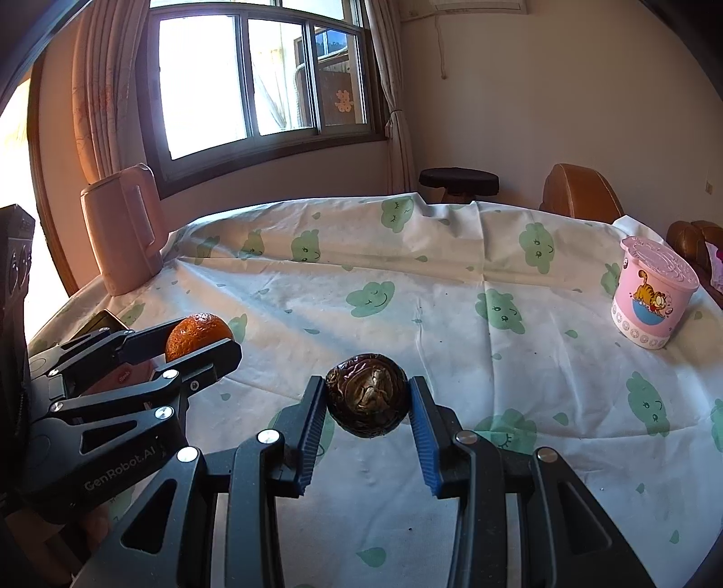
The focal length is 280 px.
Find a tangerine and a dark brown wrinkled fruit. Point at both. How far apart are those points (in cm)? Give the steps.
Tangerine: pixel (197, 335), depth ≈ 13.2 cm
Dark brown wrinkled fruit: pixel (367, 400), depth ≈ 10.3 cm
Gap in the image plane ≈ 9.6 cm
Depth gap = 13.2 - 10.3 = 2.9 cm
Total distance = sqrt(gap in the image plane^2 + depth gap^2) = sqrt(9.6^2 + 2.9^2) = 10.0 cm
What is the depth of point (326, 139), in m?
1.531
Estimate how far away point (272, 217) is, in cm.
37.8
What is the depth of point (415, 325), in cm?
23.0
